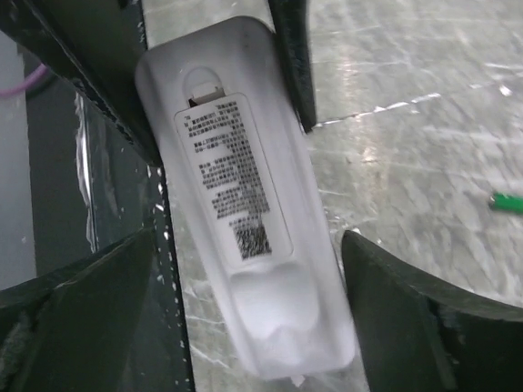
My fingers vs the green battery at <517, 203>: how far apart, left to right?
17.0 cm right.

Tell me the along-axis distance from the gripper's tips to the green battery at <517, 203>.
6.1 cm.

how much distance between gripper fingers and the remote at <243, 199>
3.6 cm.

